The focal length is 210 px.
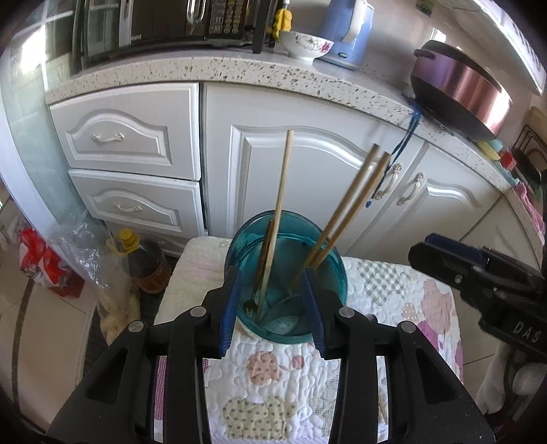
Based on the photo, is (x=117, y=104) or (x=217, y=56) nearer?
(x=217, y=56)

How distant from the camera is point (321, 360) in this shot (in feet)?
0.81

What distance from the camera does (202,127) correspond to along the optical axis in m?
0.36

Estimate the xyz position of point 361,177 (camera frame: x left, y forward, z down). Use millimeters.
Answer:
(-83, 175, -42)

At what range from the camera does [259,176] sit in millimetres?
448

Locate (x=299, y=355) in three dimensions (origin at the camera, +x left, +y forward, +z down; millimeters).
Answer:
(-40, 249, 184)

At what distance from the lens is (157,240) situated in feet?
2.12

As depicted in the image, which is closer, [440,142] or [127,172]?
[440,142]

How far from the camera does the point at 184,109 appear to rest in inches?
12.06

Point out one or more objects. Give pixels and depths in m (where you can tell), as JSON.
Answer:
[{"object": "fork", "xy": [261, 273], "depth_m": 0.228}, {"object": "round teal see-through plastic cup", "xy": [287, 270]}, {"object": "quilted patchwork mat", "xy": [274, 372], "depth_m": 0.229}]

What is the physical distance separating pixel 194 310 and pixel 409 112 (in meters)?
0.41

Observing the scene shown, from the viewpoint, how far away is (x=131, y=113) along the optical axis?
30.4 centimetres

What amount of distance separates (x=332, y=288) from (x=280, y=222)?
3.48 inches

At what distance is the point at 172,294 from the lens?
0.28 metres

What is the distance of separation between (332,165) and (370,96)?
16.9 cm

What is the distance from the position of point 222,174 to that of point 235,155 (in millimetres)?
60

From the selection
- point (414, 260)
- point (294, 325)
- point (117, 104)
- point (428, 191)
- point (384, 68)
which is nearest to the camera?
point (414, 260)

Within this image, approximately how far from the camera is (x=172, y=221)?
0.53m
